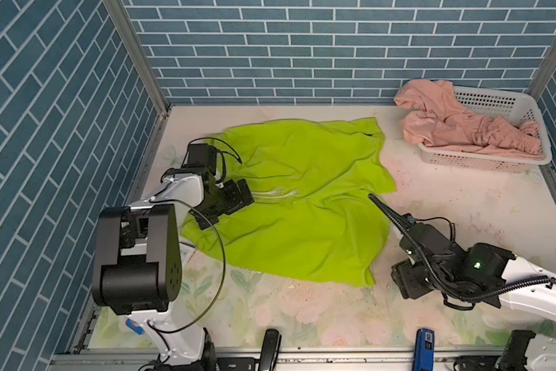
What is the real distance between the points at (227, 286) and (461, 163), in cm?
67.3
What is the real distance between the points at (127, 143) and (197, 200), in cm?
54.1
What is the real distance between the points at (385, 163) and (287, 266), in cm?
39.9
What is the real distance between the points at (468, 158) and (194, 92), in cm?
87.2
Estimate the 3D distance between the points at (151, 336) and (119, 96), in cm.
70.6
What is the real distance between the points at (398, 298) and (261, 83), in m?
0.757
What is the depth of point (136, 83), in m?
1.143
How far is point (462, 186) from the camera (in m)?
1.055
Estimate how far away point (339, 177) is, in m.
1.030
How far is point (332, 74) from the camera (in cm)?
119.5
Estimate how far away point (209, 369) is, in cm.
67.4
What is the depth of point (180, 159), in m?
1.118
